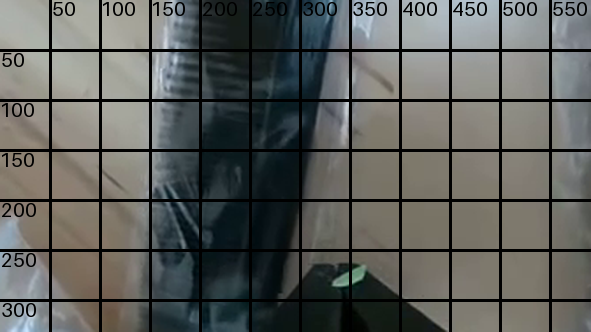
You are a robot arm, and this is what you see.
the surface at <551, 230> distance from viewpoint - 9.9 centimeters
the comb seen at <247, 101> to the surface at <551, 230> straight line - 5.8 centimeters
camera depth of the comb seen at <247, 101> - 10.4 centimeters
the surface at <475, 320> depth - 10.4 centimeters
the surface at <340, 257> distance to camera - 10.7 centimeters
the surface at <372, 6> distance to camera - 10.0 centimeters
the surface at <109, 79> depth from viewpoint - 11.2 centimeters
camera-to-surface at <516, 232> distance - 10.0 centimeters
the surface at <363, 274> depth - 10.0 centimeters
